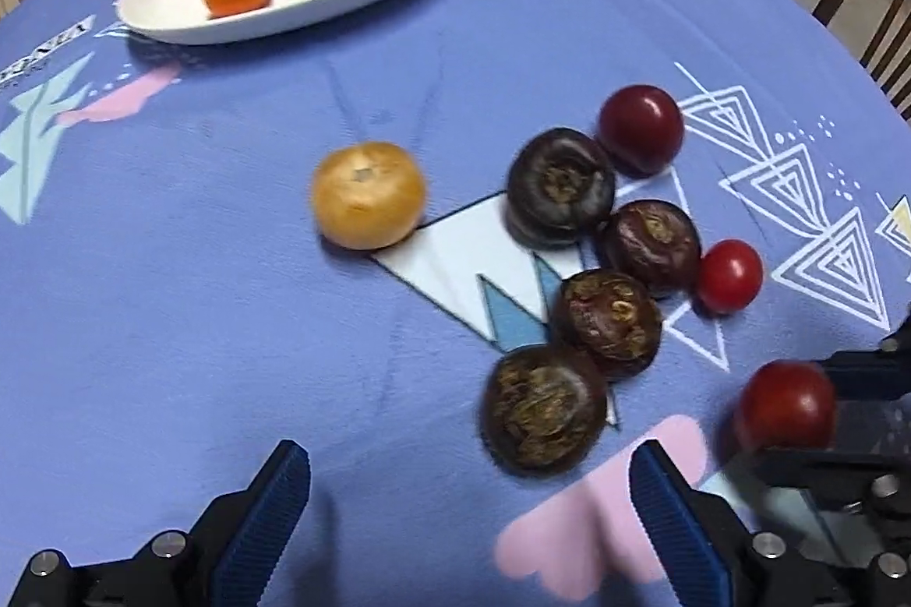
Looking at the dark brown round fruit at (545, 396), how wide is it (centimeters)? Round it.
roughly 4 centimeters
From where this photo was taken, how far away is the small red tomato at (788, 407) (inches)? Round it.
roughly 5 inches
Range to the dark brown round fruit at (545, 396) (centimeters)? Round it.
roughly 14 centimeters
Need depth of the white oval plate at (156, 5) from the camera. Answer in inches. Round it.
roughly 9 inches
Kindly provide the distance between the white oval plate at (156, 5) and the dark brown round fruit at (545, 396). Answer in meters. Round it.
roughly 0.36 meters
